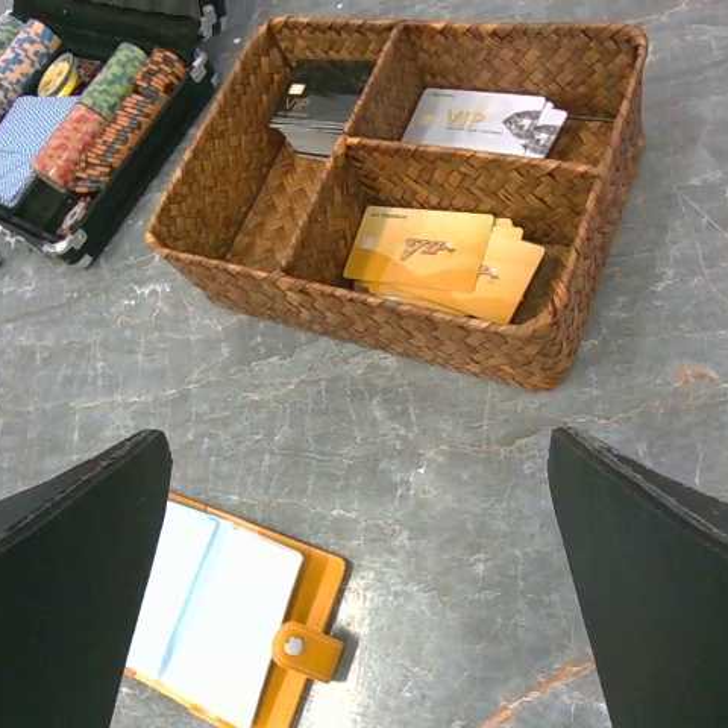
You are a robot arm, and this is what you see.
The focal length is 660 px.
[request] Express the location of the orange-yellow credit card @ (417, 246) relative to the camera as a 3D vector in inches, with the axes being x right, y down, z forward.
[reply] (1.3, -2.9, 15.8)
